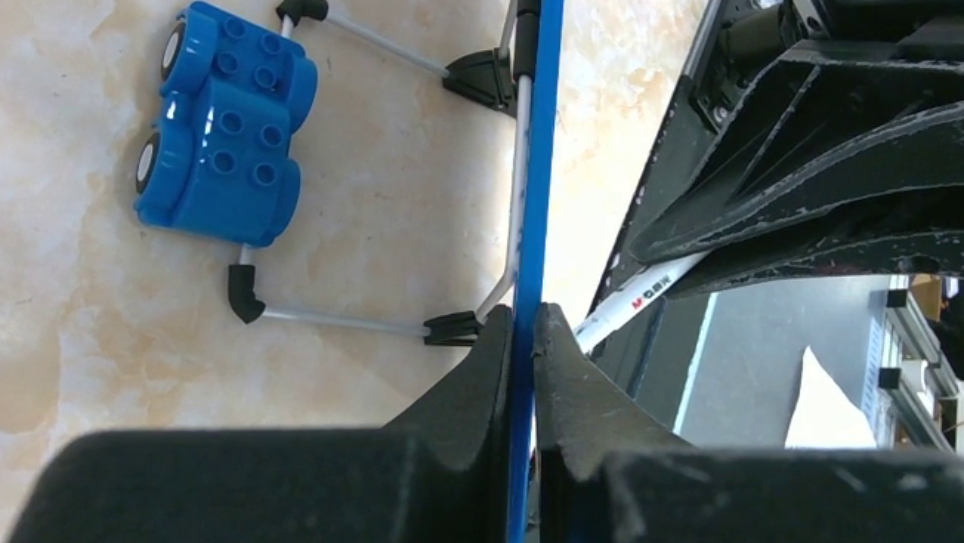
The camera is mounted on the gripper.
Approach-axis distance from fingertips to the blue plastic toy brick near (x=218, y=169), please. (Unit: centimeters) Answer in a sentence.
The blue plastic toy brick near (x=218, y=169) lies ahead of the gripper tips, along the gripper axis, by 8.9 cm.

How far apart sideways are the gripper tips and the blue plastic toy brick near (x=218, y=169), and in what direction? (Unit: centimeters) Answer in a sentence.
Measured sideways from the fingers, the position of the blue plastic toy brick near (x=218, y=169) is 11.4 cm left.

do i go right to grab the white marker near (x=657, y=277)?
Yes.

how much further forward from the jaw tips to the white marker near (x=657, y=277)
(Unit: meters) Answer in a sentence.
Along where the gripper points, the separation between its tips and the white marker near (x=657, y=277) is 0.040 m.

